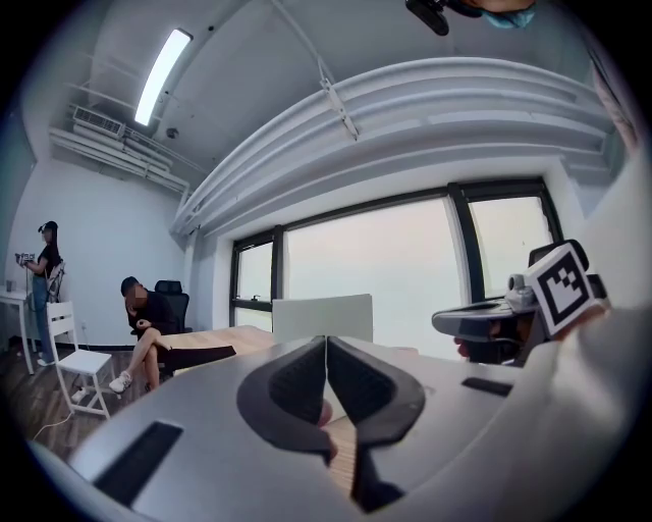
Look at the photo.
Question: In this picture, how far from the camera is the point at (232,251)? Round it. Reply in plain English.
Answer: The z-distance from the camera to the point at (232,251) is 2.09 m.

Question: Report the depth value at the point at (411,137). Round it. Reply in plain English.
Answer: From the viewpoint of this photo, the point at (411,137) is 0.82 m away.

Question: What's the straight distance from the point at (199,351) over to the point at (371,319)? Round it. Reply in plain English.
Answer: The straight-line distance between the point at (199,351) and the point at (371,319) is 0.87 m.

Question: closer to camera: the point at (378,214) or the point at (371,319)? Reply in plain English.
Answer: Of the point at (371,319) and the point at (378,214), the one nearer the lens is the point at (371,319).

